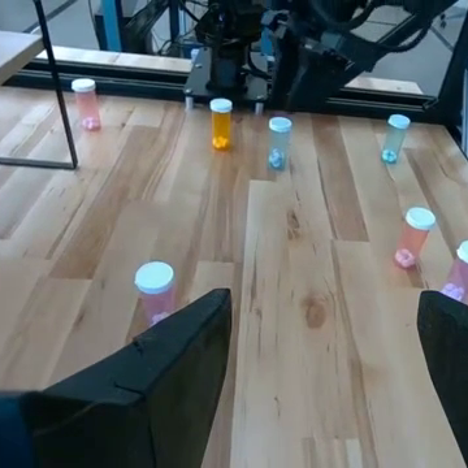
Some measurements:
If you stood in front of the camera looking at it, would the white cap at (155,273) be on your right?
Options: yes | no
yes
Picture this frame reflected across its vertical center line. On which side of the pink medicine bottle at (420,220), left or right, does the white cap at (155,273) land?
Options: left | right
right
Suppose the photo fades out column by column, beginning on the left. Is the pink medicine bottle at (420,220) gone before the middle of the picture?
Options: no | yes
no
